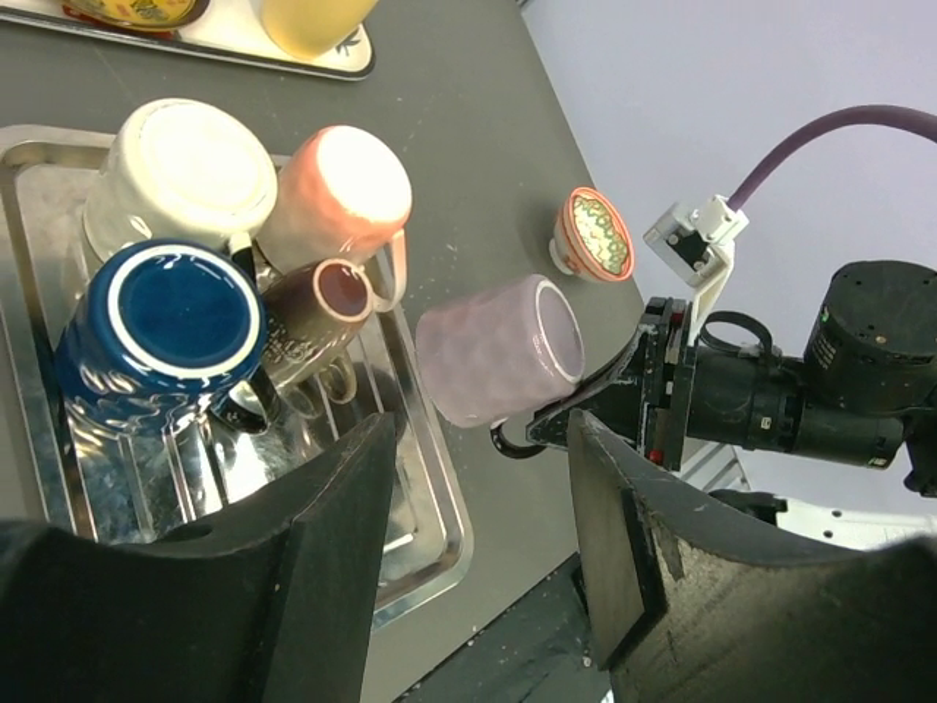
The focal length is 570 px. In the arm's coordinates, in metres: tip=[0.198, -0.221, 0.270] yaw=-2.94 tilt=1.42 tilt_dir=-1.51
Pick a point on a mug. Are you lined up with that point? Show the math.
Mug: pixel (492, 355)
Where the gripper would land if lowered straight down: (184, 549)
Gap right in the picture ≈ 0.114 m
Gap up in the picture ≈ 0.110 m
Picture right, in the arm's axes = (cos(yaw), sin(yaw)) = (cos(-2.94), sin(-2.94)) = (-0.980, -0.200)
Picture up, in the arm's axes = (-sin(yaw), cos(yaw)) = (0.200, -0.980)
Move = gap right × picture right + gap up × picture up = 0.114 × (-0.980, -0.200) + 0.110 × (0.200, -0.980) = (-0.090, -0.131) m
Target = tip + move = (0.198, -0.221) + (-0.090, -0.131) = (0.108, -0.352) m
Distance to move = √((-0.090)² + (-0.131)²) = 0.159 m
Lined up (within 0.02 m)? 0.159 ≥ 0.02, so no
